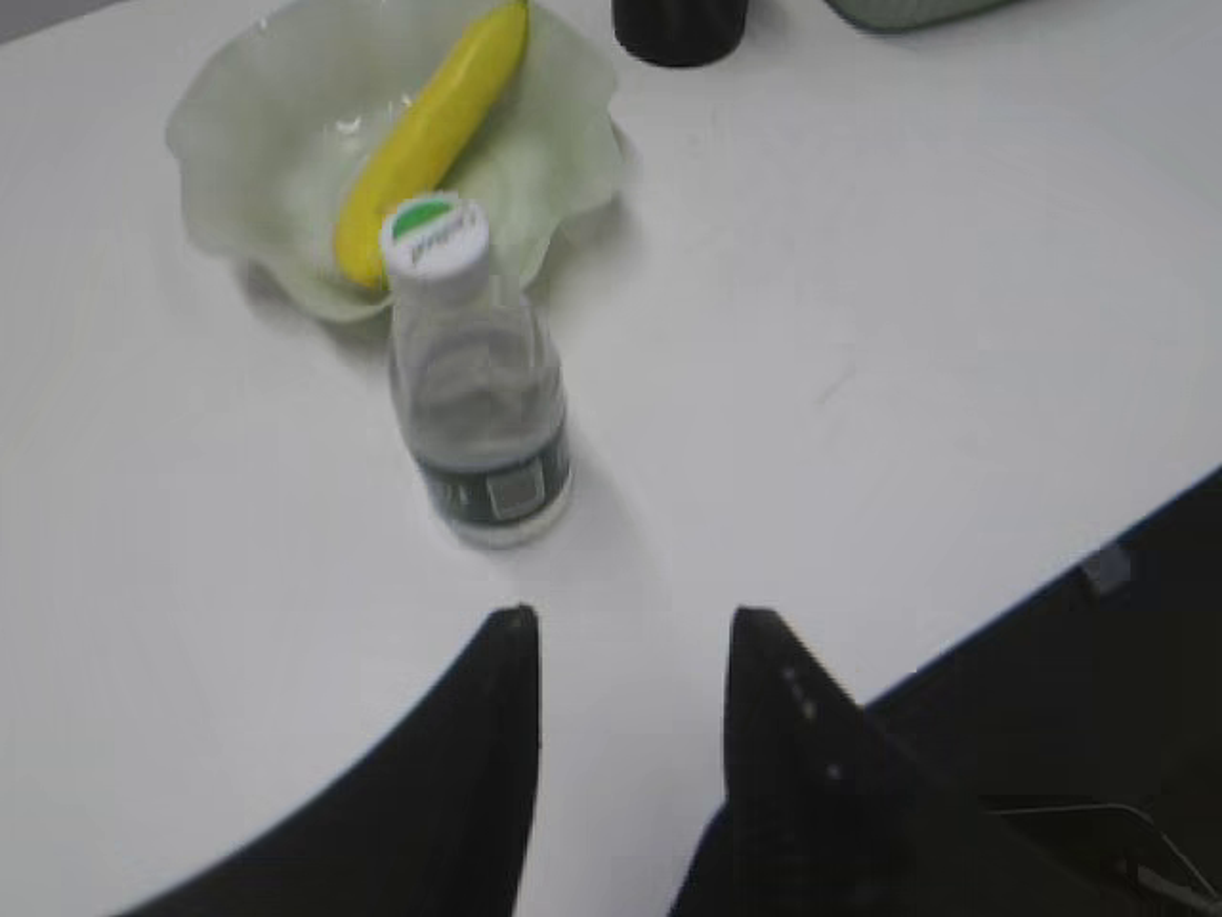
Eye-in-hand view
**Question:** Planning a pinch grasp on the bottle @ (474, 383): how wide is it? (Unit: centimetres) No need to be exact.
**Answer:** ~5 centimetres

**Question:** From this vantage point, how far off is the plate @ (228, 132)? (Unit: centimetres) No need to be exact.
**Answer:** ~45 centimetres

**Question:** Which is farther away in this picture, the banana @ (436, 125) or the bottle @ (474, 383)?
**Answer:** the banana

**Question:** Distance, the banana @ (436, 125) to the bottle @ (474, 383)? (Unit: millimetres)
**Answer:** ~215 millimetres

